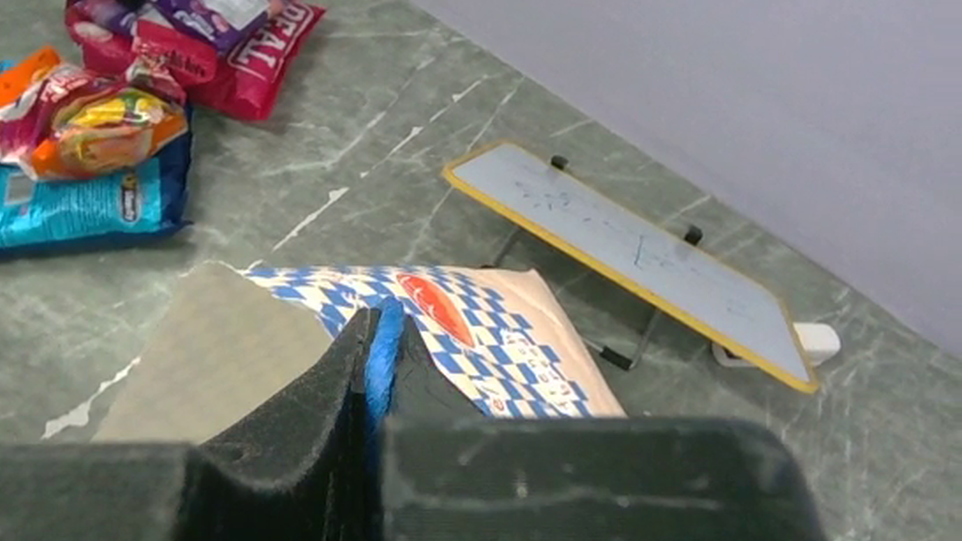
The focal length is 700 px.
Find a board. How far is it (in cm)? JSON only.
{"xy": [733, 309], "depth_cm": 53.0}
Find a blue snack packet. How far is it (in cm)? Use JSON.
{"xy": [13, 215], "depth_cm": 54.0}
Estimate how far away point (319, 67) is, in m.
0.74
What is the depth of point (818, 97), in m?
0.61
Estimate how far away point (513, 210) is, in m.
0.49
